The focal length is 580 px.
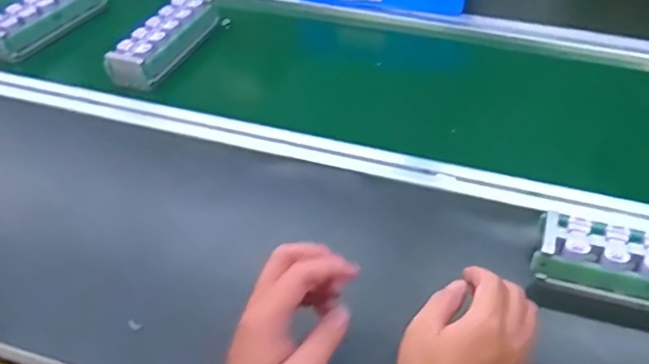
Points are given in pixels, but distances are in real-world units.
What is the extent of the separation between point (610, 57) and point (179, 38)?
62.4cm

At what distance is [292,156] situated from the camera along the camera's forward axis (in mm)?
685

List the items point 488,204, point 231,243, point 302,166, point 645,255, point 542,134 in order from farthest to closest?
1. point 542,134
2. point 231,243
3. point 302,166
4. point 488,204
5. point 645,255

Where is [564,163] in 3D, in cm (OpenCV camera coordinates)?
(38.5, -3.0, 90.3)

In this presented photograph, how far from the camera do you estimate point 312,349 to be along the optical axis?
0.400 meters

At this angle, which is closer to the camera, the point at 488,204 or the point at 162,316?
the point at 488,204

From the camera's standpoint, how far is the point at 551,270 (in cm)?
50.3

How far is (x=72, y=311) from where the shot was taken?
819 mm

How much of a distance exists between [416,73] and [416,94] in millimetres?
38

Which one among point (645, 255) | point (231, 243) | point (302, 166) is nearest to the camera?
point (645, 255)

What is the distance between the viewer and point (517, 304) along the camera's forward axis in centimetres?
42.6

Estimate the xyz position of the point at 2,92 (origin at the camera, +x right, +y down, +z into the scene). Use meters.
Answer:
(-0.415, -0.115, 0.812)

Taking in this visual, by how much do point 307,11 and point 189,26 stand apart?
0.610 feet

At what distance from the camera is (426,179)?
633 mm

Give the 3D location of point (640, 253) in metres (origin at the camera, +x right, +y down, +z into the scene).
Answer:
(0.276, 0.062, 0.482)

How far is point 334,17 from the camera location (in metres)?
0.942

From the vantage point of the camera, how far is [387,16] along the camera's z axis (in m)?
0.920

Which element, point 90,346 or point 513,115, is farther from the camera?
point 513,115

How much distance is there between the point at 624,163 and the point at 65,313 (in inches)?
32.85

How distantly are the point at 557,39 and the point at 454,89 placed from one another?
175mm

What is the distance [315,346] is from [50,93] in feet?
1.934

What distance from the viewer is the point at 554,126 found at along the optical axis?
0.898m

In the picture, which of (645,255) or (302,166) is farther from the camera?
(302,166)
